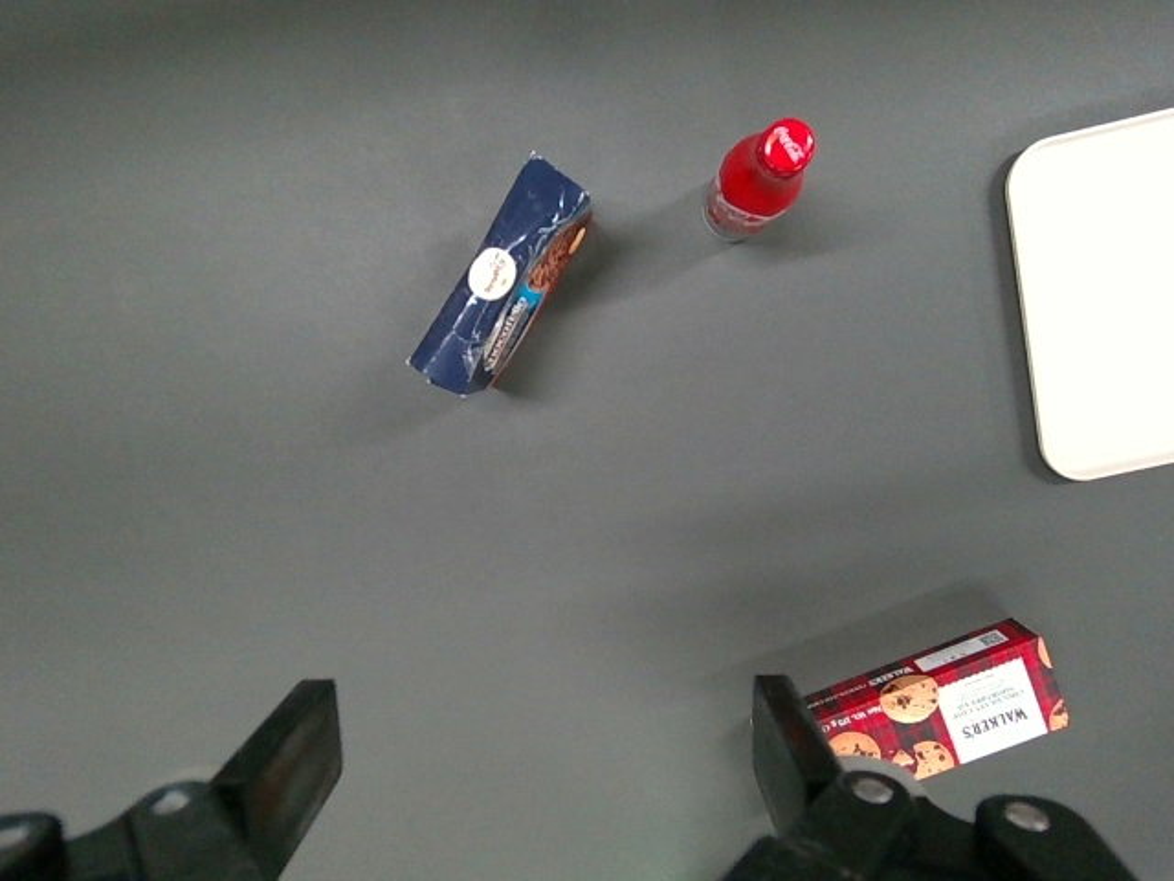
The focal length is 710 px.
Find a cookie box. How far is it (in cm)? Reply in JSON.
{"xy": [501, 276], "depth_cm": 45.4}
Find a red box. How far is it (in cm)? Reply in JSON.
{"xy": [947, 700], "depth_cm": 54.1}
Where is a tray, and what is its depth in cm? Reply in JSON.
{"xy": [1099, 296], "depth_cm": 54.0}
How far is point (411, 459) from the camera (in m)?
0.58
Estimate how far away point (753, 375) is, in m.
0.56
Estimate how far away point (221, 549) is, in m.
0.59
